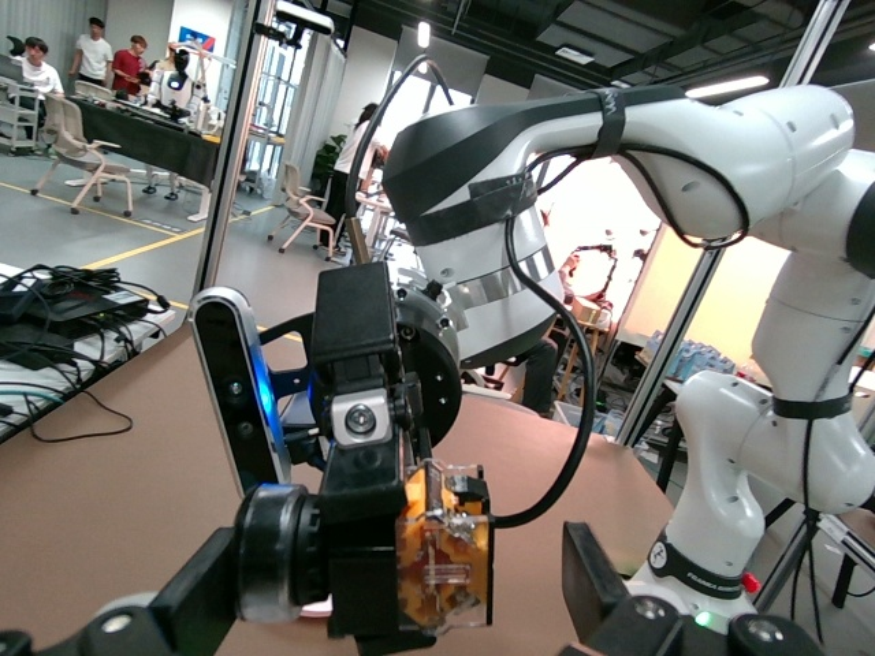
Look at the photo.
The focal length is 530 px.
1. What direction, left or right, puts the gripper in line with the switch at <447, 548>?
right
